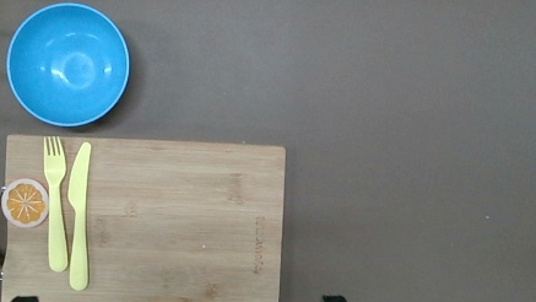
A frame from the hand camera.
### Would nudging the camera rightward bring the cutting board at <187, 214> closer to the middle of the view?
No

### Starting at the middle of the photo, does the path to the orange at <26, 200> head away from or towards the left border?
Towards

